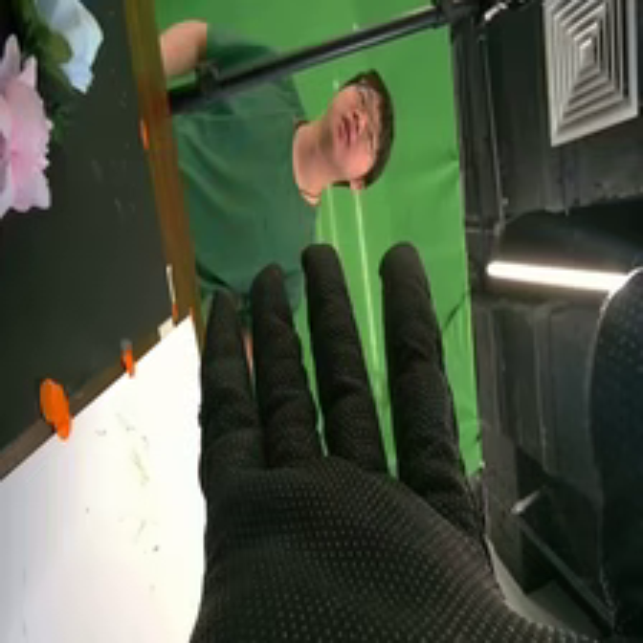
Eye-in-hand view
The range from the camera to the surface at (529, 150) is 2.19 meters.
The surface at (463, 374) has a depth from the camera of 1.61 meters.
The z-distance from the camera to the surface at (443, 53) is 1.51 meters.
